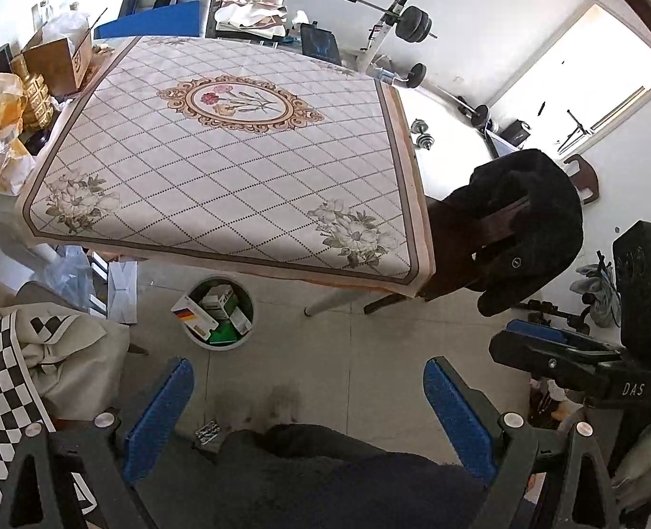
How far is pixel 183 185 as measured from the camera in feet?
1.510

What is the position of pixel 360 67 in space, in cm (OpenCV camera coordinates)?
(33.5, -173.4, 212.7)

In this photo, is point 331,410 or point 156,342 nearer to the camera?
point 156,342

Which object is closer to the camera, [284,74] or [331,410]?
[284,74]

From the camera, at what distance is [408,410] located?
122.5 centimetres

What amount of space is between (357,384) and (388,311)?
38.2 cm

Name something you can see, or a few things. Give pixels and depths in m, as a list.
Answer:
- desk [219,157]: 0.508 m
- dark chair [485,247]: 1.116 m
- round white trash bin [220,312]: 0.880 m

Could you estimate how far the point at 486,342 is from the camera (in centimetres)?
154.1

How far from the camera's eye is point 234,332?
85.9 cm

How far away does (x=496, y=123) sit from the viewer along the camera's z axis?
2.551m

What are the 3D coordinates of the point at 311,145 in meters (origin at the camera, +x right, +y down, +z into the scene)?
(-0.029, -0.260, 0.598)

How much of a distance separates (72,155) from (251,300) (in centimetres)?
68.0

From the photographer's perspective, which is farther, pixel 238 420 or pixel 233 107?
pixel 238 420

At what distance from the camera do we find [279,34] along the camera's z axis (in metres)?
1.286

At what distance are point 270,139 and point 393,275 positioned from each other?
0.379 metres

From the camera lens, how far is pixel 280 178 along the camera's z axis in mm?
538

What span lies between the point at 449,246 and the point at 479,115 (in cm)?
226.1

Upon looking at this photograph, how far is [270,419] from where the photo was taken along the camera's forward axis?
1.025 meters
